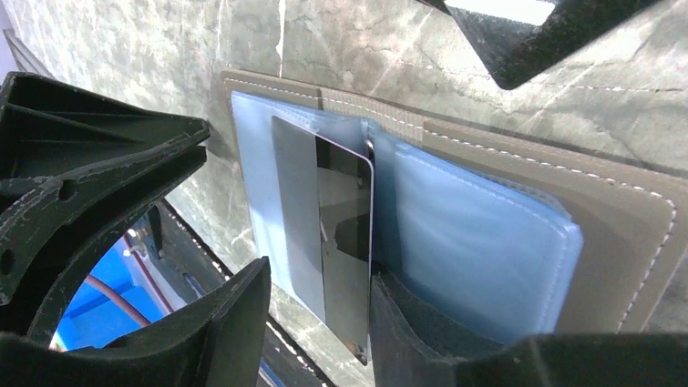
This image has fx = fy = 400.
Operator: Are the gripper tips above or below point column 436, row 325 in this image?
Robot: In the image, the gripper tips are above point column 436, row 325.
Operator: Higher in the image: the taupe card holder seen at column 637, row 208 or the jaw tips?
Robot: The taupe card holder seen at column 637, row 208 is higher in the image.
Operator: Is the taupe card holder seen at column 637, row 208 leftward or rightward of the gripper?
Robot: The side of the gripper that the taupe card holder seen at column 637, row 208 is on is the right.
